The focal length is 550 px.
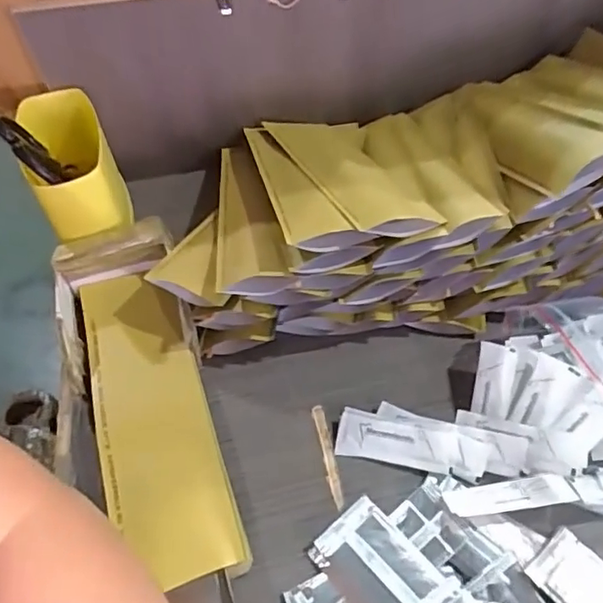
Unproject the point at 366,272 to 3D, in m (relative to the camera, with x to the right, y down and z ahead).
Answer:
(0.053, -0.024, 0.438)

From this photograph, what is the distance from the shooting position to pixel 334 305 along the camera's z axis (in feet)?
1.573

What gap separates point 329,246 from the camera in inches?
16.56

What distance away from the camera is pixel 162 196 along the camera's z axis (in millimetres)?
676

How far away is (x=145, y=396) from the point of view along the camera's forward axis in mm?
455

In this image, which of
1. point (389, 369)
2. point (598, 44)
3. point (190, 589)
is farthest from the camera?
point (598, 44)

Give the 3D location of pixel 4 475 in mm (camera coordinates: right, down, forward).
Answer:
(-134, 79, 267)

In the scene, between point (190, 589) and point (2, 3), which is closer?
point (190, 589)

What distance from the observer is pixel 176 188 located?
67.6cm

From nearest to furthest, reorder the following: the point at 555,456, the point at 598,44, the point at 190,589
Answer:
the point at 190,589, the point at 555,456, the point at 598,44

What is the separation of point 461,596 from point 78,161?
0.561m

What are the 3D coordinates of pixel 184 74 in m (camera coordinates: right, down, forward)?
(-0.125, -0.247, 0.603)

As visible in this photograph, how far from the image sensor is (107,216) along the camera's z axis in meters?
0.525

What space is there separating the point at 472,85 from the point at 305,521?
502mm

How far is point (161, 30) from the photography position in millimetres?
559

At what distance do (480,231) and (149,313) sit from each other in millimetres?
299

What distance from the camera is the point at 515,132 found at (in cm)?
49.5

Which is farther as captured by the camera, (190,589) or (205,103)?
(205,103)

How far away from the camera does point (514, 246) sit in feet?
1.470

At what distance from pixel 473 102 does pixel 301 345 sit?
13.05 inches

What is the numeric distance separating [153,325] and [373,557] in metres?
0.269

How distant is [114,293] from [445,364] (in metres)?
0.309

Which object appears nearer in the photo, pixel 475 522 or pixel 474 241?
pixel 475 522
